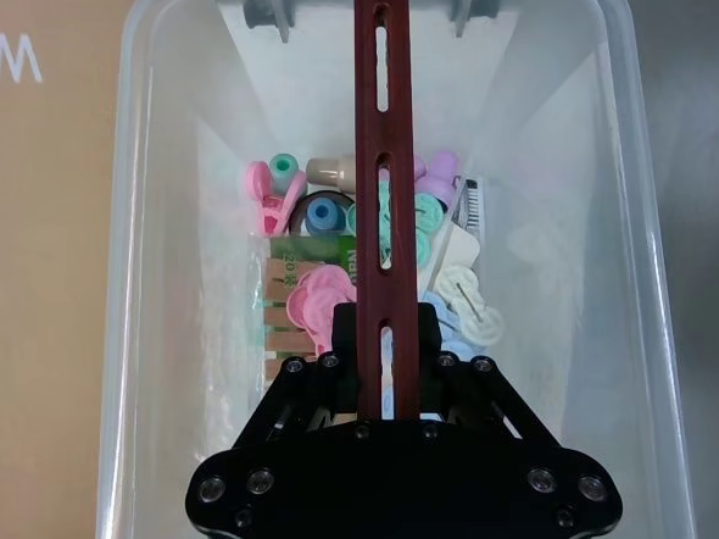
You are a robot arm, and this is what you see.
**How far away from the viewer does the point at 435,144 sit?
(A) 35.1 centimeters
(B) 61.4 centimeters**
(A)

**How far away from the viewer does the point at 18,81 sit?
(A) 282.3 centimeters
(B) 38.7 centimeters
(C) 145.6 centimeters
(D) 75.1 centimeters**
(B)

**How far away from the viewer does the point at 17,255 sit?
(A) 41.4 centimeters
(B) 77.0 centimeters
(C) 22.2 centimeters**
(A)

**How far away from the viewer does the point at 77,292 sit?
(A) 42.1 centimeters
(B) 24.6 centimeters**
(A)

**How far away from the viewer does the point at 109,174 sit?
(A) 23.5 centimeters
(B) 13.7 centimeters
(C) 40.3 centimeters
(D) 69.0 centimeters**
(C)

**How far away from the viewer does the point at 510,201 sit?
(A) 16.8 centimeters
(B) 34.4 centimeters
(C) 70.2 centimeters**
(B)

